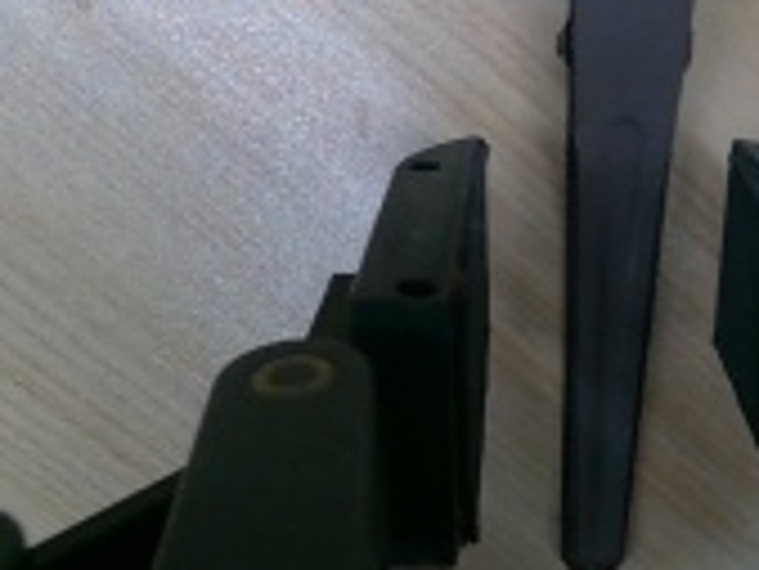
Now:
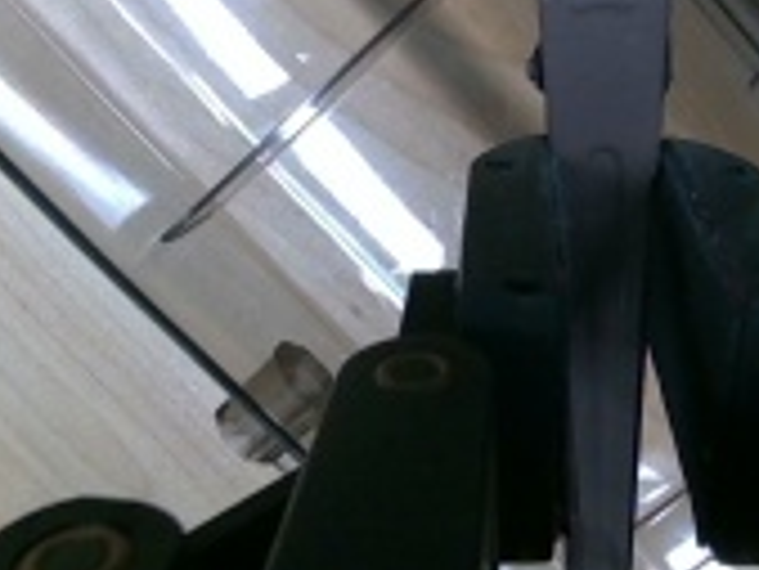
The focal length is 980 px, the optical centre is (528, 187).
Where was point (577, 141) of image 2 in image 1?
moved
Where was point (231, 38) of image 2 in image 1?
out of view
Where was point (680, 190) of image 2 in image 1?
on the gripper
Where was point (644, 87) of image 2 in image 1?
moved
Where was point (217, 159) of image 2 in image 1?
out of view
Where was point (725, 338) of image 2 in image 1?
on the gripper
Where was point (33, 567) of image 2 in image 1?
on the gripper
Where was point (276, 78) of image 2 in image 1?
out of view
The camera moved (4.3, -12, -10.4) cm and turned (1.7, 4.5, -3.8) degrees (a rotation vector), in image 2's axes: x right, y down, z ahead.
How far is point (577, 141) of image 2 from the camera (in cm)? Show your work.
In image 1: it moved, so can't triangulate
Estimated depth ≈ 9.4 cm
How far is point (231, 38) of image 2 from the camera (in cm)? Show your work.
In image 1: out of view, so can't triangulate
Estimated depth ≈ 19.0 cm
